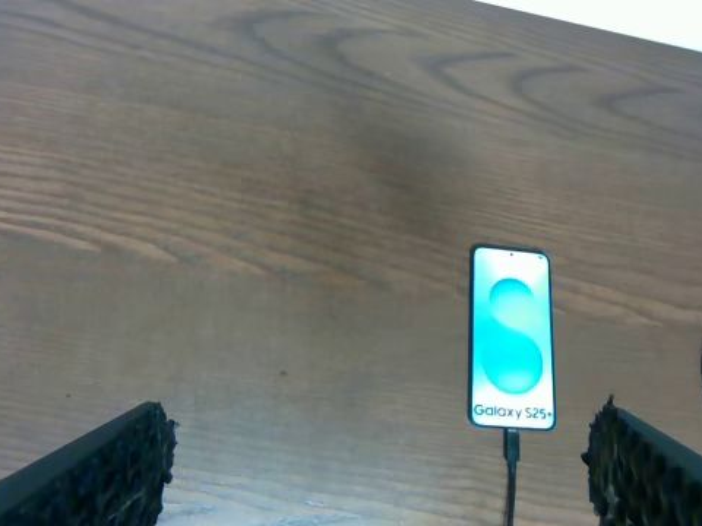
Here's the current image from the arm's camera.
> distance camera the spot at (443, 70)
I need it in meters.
The distance from the camera to the spot at (443, 70) is 0.490 meters.
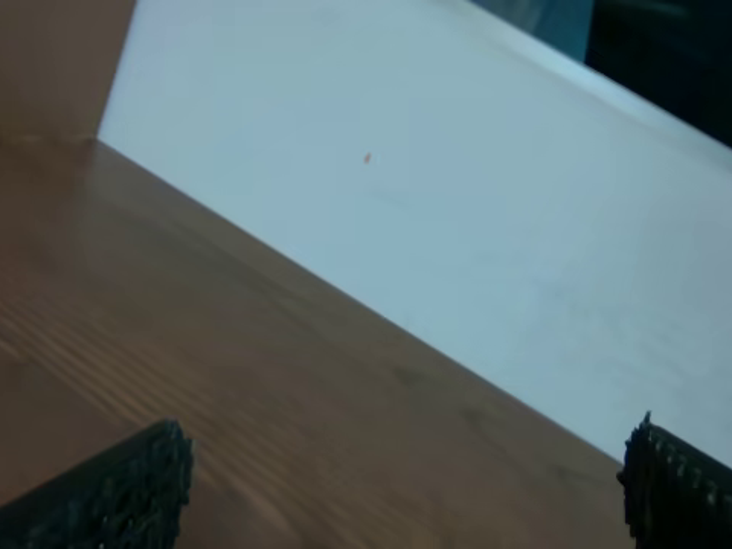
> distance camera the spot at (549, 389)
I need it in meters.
The distance from the camera to the spot at (549, 389) is 0.600 meters.
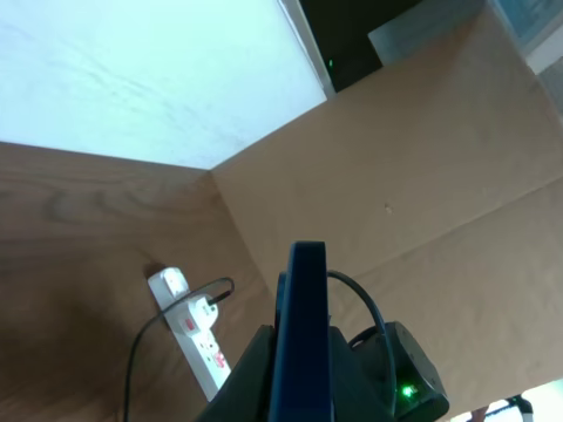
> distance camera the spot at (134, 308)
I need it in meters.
The distance from the camera to the spot at (134, 308) is 0.523 meters.
